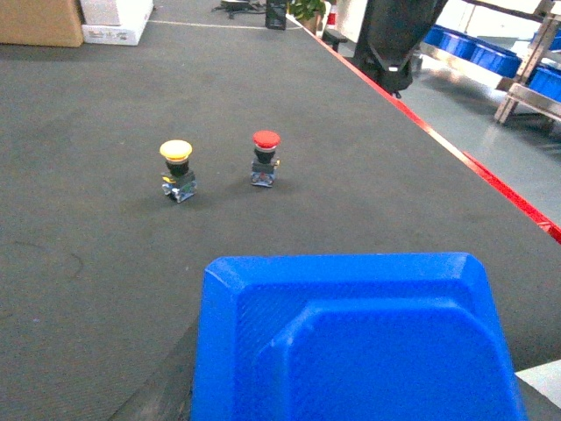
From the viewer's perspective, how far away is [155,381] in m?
0.071

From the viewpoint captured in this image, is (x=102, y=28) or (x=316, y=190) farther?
(x=102, y=28)

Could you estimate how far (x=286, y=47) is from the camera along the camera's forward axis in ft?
3.837

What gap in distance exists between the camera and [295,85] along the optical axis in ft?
3.011

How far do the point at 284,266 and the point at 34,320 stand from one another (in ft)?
1.199

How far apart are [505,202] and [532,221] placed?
53 millimetres

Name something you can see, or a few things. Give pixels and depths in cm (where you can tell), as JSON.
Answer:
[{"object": "red-capped push-button", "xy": [265, 158], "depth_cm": 50.9}, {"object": "cardboard box", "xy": [39, 21]}]

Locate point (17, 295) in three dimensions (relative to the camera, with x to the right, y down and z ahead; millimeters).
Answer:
(-270, 76, 352)

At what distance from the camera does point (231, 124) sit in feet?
2.309

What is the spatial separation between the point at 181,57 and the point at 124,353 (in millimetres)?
896

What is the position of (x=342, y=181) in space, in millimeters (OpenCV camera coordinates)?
(87, -61, 579)

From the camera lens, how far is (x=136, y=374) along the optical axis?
0.308 metres

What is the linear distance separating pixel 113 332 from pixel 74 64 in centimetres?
80.3

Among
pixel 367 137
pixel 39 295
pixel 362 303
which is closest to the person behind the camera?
pixel 362 303

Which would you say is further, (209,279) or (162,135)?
(162,135)

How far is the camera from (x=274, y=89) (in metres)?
0.880

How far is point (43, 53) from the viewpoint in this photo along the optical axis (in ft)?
2.917

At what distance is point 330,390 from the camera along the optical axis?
5.5cm
